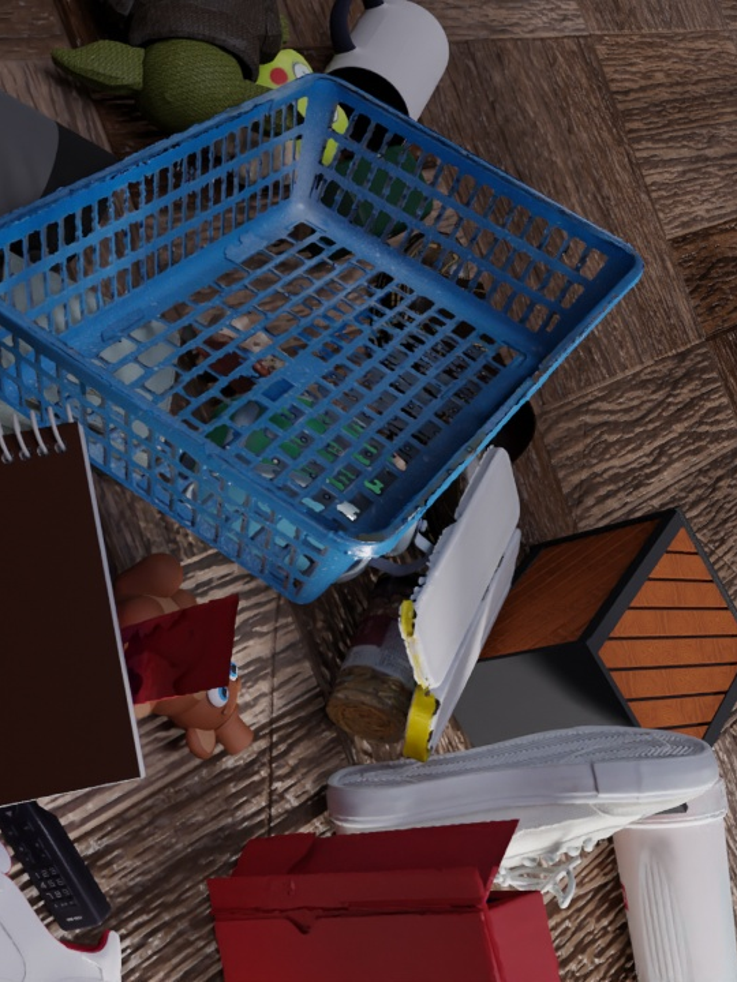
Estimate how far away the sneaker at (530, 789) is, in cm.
78.7
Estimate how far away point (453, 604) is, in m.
0.81
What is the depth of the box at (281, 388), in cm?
82.7
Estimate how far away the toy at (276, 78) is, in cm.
89.5
